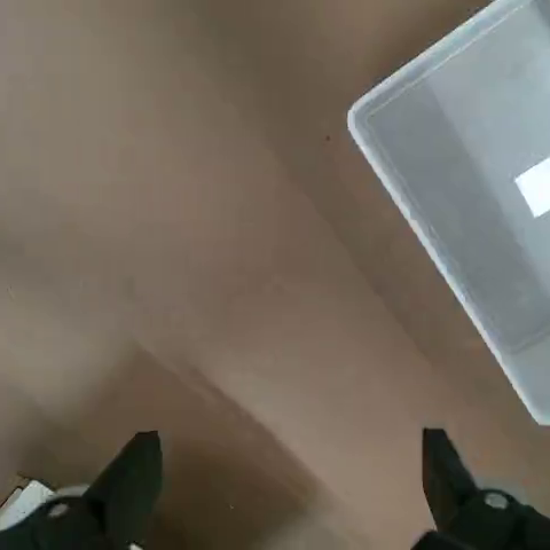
**Please give the horizontal and the vertical move that line up the jaws with the small white label. Measure in inches. Positive means right and up.**
[8.4, 4.3]

**Quick one: depth of the small white label? Measure in inches.**
16.1

